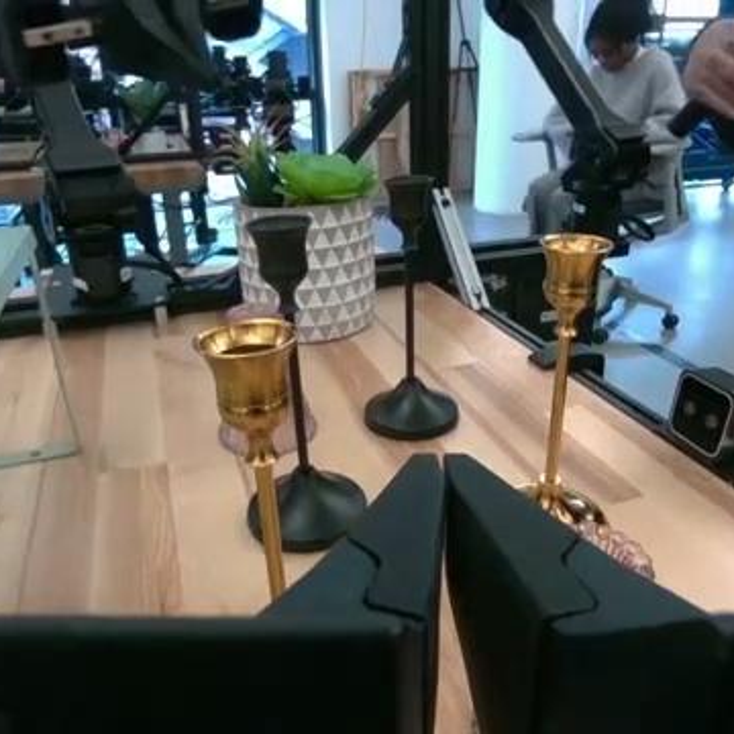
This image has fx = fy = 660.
If the goal is to move the gripper away from the tall gold holder at <245, 347>, is the correct sideways direction left or right?
A: left B: right
Answer: B: right
Does moving the tall gold holder at <245, 347> to where the black candle holder at <412, 414> is mean moving it farther from the camera or closer to the camera?
A: farther B: closer
Answer: A: farther
Against the tall gold holder at <245, 347>, is the black candle holder at <412, 414> positioned right or left in this shot?
A: left B: right
Answer: B: right
